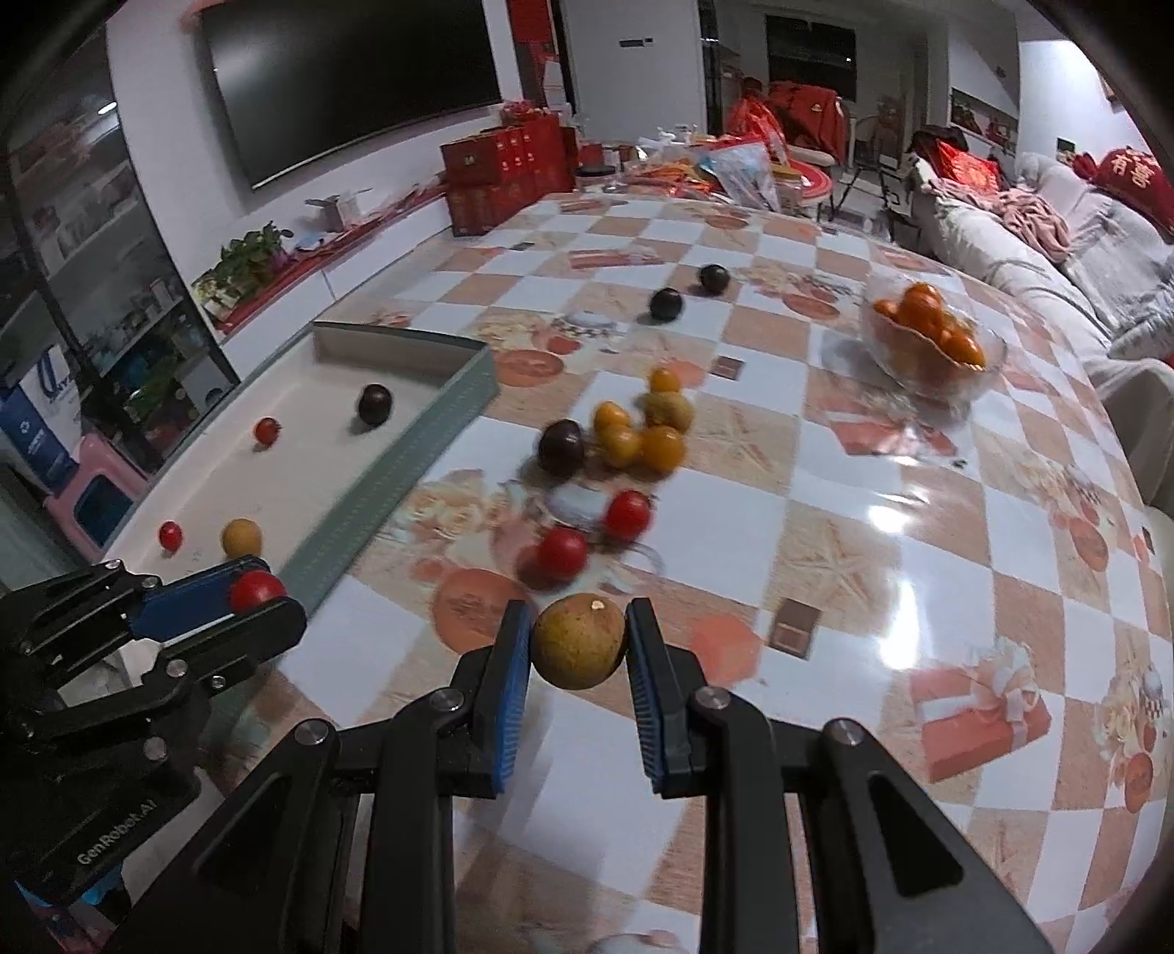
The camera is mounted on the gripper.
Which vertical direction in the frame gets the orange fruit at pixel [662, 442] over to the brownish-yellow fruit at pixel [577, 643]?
down

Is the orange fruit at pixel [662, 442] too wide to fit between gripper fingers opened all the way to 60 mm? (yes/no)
No

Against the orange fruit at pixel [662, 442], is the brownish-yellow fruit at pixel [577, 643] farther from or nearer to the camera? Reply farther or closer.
closer

